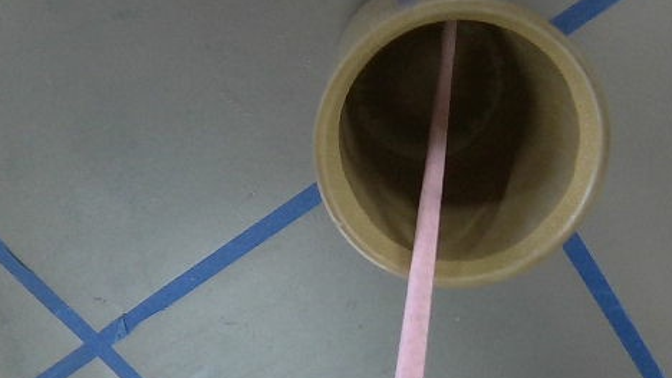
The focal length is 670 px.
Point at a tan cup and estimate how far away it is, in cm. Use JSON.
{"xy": [526, 124], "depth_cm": 25.1}
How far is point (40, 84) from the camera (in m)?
0.301
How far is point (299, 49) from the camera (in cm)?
29.5
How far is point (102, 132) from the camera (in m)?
0.311
